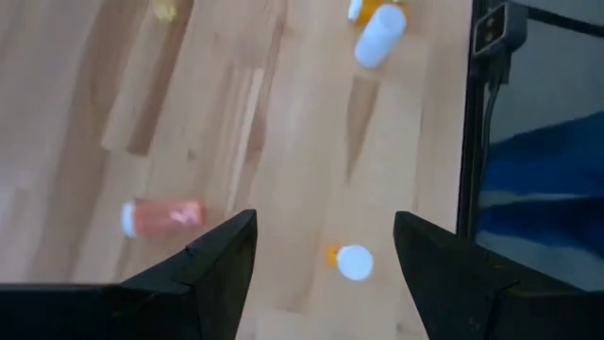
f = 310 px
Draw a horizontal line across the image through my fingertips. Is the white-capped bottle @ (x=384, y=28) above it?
Yes

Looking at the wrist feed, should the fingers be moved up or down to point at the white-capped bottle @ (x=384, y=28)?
Up

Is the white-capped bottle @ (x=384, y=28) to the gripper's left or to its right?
Right

